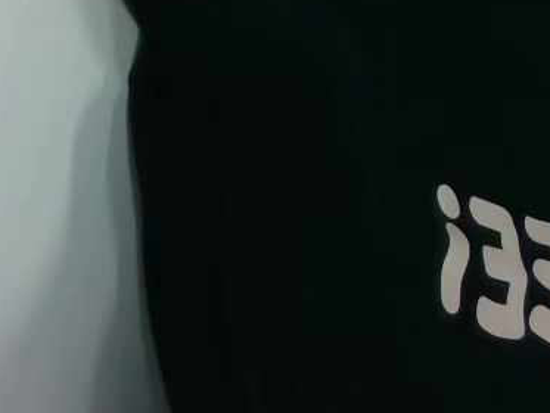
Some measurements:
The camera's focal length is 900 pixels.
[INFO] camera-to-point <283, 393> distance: 24.3 centimeters
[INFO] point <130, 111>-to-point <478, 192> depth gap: 13.0 centimeters
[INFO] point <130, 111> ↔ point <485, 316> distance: 17.1 centimeters
